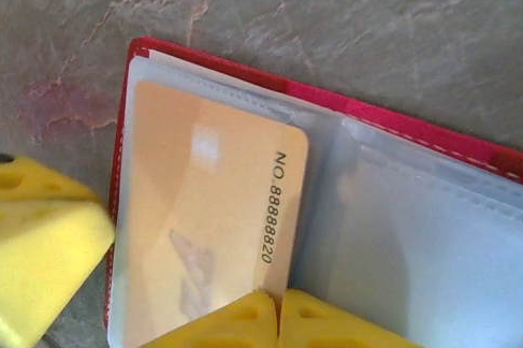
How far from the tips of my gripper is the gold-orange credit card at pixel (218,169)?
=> 3.5 cm.
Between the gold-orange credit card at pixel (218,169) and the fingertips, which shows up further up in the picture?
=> The gold-orange credit card at pixel (218,169).
